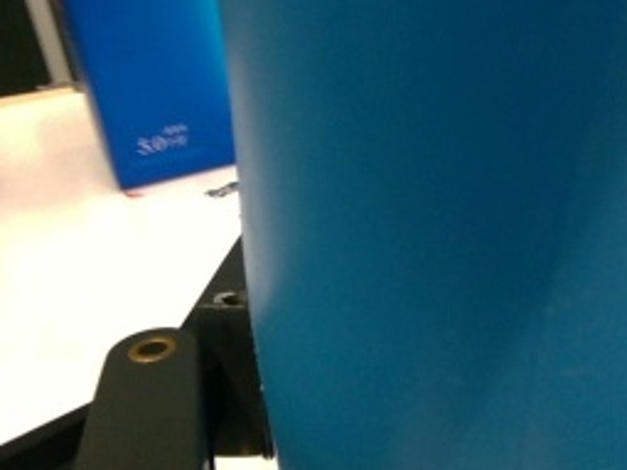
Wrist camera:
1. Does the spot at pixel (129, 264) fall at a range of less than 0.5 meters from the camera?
Yes.
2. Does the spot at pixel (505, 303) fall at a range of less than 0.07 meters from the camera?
Yes.
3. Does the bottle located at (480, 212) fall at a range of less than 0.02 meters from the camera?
No.
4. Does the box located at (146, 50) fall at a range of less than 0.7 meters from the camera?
Yes.
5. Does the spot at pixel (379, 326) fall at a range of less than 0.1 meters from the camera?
Yes.
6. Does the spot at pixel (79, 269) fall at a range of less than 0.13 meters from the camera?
No.
